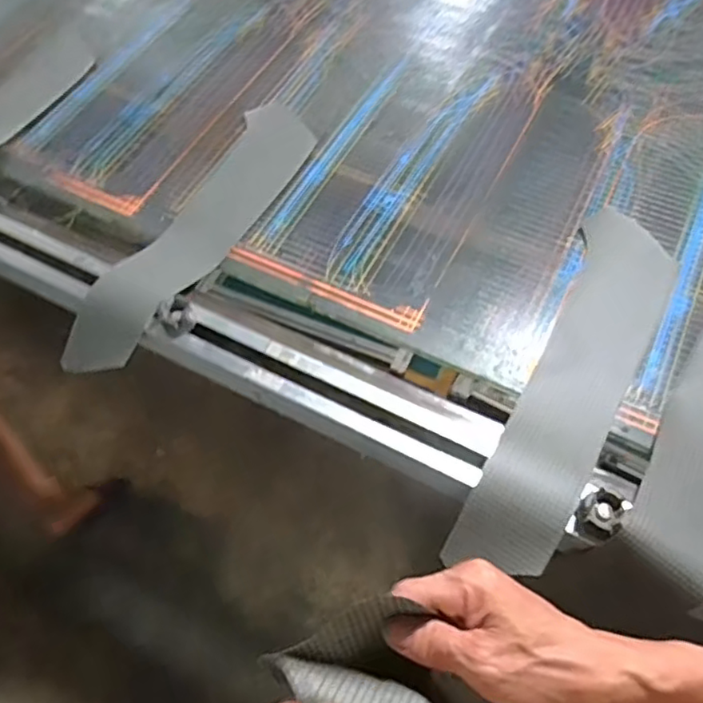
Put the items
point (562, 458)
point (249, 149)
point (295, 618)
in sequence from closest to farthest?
1. point (562, 458)
2. point (249, 149)
3. point (295, 618)

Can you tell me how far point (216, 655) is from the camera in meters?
1.17

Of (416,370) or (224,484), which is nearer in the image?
(416,370)

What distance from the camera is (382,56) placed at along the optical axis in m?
0.87

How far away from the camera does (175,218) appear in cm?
73.0

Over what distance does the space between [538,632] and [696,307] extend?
0.47 m

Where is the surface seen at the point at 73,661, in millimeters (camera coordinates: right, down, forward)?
(-522, 584, 1144)

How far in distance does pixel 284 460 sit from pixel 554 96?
0.84 m

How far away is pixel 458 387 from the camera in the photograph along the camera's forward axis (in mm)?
611

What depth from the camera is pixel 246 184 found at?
2.479 feet

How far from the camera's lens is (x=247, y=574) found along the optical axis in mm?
1218

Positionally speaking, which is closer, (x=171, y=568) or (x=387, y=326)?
(x=387, y=326)

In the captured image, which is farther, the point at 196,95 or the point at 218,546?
the point at 218,546

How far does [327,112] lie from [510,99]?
244 millimetres

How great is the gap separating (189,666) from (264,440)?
0.45 meters

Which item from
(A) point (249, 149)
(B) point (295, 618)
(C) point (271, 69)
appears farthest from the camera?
(B) point (295, 618)

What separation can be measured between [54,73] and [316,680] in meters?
0.90

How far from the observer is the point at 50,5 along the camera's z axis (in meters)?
0.95

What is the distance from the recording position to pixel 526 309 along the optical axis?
2.143ft

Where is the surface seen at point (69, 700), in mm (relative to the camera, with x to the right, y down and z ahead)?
(-518, 640, 1116)

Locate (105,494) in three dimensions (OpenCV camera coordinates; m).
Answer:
(-0.493, 0.288, 1.221)

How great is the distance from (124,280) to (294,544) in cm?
74.9

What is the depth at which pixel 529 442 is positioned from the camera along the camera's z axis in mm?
567
